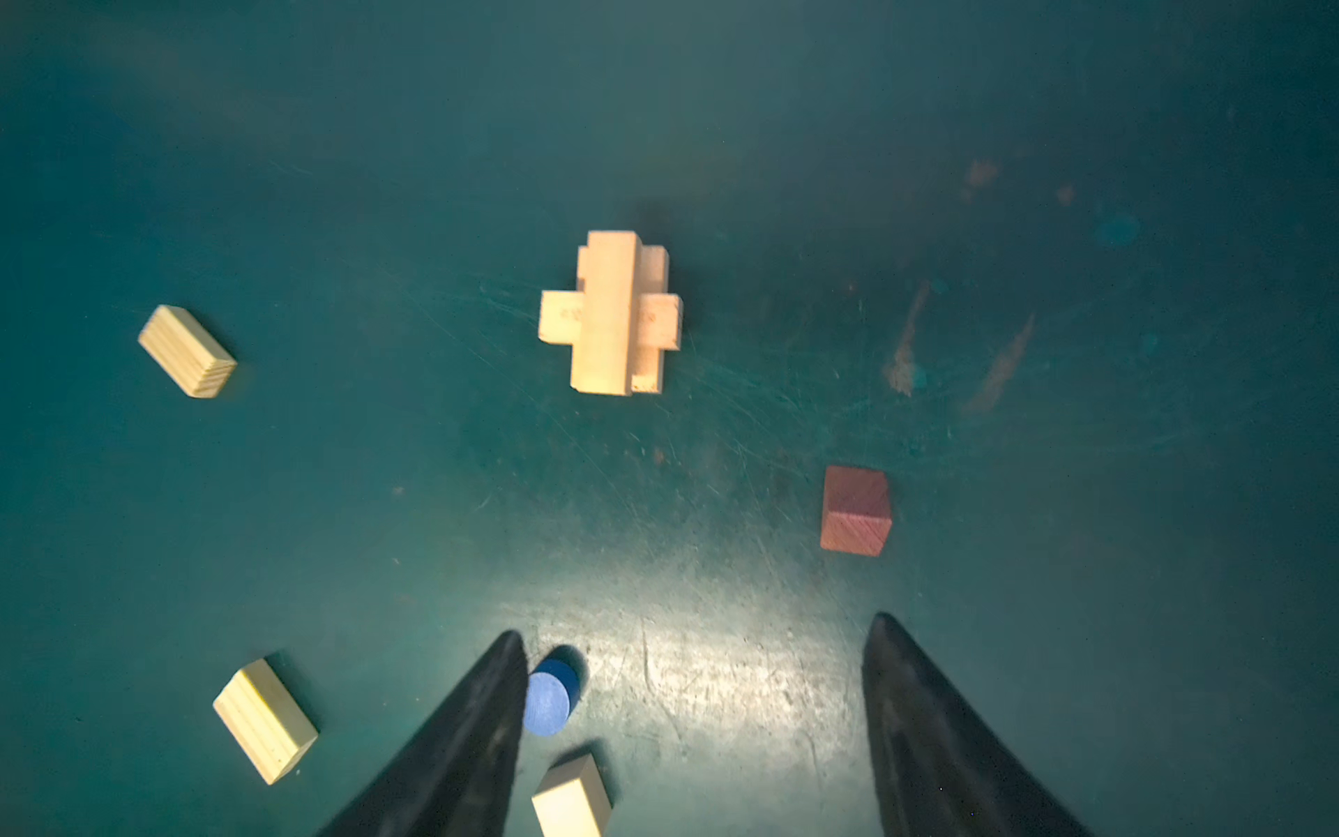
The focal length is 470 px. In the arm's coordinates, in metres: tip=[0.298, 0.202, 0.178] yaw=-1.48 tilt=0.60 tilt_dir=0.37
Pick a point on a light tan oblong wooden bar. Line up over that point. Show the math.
Light tan oblong wooden bar: pixel (560, 318)
Where the gripper would land: (723, 518)
Gap right in the picture ~ -0.082 m
Gap up in the picture ~ 0.100 m
Picture right, in the arm's axes = (cos(yaw), sin(yaw)) = (cos(-1.48), sin(-1.48)) = (0.091, -0.996)
Picture up, in the arm's axes = (-sin(yaw), cos(yaw)) = (0.996, 0.091)
Move = gap right * picture right + gap up * picture up = -0.082 * (0.091, -0.996) + 0.100 * (0.996, 0.091) = (0.092, 0.091) m
New position = tip + move = (0.298, 0.202) + (0.092, 0.091) = (0.390, 0.293) m
Distance to move = sqrt(0.092**2 + 0.091**2) = 0.129 m
Lined up before moving (within 0.02 m)? 0.129 >= 0.02, so no
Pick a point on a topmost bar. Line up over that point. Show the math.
Topmost bar: pixel (609, 313)
Where the gripper would land: (723, 518)
Gap right in the picture ~ -0.051 m
Gap up in the picture ~ 0.097 m
Picture right, in the arm's axes = (cos(yaw), sin(yaw)) = (cos(-1.48), sin(-1.48)) = (0.091, -0.996)
Picture up, in the arm's axes = (-sin(yaw), cos(yaw)) = (0.996, 0.091)
Move = gap right * picture right + gap up * picture up = -0.051 * (0.091, -0.996) + 0.097 * (0.996, 0.091) = (0.092, 0.060) m
New position = tip + move = (0.298, 0.202) + (0.092, 0.060) = (0.390, 0.262) m
Distance to move = sqrt(0.092**2 + 0.060**2) = 0.110 m
Lined up before moving (within 0.02 m)? 0.110 >= 0.02, so no
